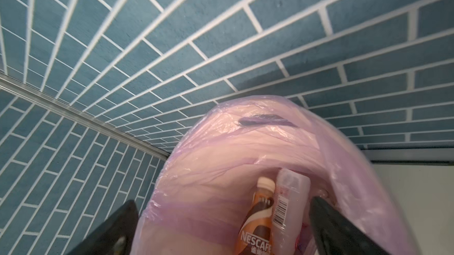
Q: the brown plastic coffee bottle at x=257, y=216 less than 90 mm from the end effector fingertips
(1) Yes (2) No
A: (2)
